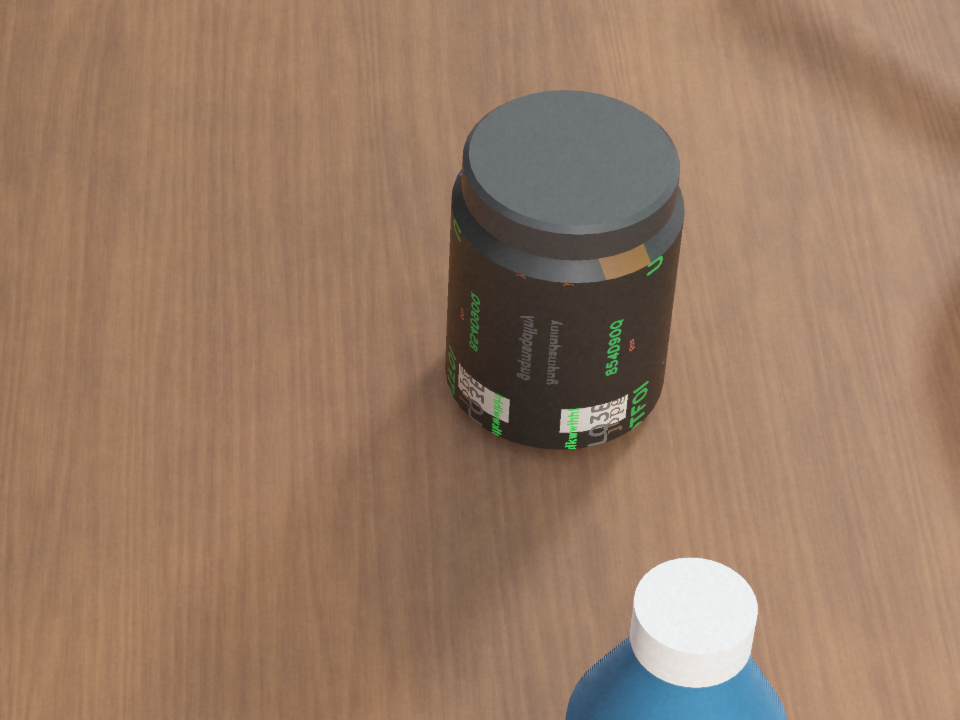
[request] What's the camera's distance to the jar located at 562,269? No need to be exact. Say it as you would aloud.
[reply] Eight hundred twenty millimetres.
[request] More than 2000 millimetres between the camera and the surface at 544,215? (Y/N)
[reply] N.
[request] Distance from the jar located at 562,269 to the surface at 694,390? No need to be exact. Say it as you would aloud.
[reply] One hundred six millimetres.
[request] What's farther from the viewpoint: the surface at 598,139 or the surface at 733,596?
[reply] The surface at 598,139.
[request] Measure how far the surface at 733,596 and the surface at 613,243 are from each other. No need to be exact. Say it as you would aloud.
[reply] Two hundred eight millimetres.
